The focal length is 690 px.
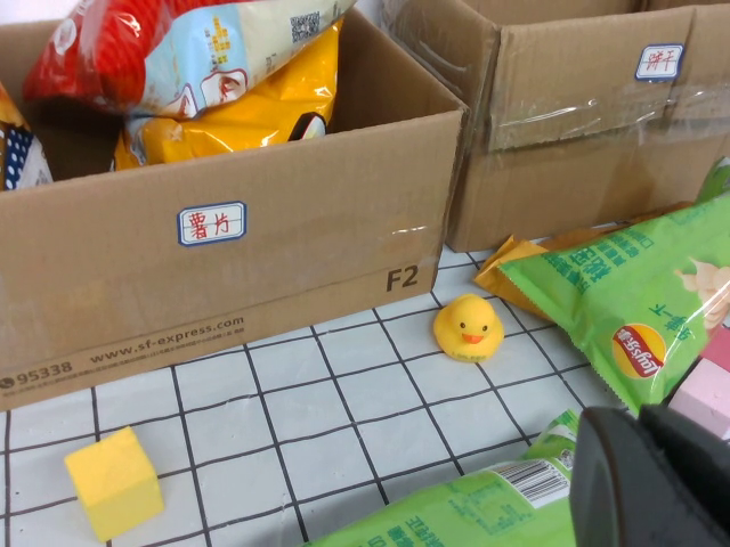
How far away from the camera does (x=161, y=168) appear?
1.141 ft

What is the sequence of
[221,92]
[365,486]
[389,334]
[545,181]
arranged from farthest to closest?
[545,181]
[389,334]
[221,92]
[365,486]

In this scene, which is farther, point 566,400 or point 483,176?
point 483,176

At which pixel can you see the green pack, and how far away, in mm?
(456, 513), 315 mm

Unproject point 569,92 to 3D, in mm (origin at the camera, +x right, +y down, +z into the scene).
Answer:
(145, -131, 480)

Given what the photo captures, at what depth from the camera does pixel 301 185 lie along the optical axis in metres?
0.389

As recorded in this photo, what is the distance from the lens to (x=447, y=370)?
1.510 ft

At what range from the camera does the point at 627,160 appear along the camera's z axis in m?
0.555

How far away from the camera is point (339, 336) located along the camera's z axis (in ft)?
1.559

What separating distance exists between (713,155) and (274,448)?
1.497ft

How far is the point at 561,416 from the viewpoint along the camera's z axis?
0.393 meters

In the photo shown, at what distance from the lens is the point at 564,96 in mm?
480

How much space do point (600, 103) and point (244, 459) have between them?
13.68 inches

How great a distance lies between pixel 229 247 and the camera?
0.397 meters

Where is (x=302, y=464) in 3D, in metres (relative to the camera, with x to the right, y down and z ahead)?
(-0.033, 0.105, 0.398)

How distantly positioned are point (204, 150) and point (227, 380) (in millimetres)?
146

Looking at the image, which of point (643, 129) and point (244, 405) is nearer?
point (244, 405)

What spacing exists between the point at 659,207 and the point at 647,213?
1.5cm
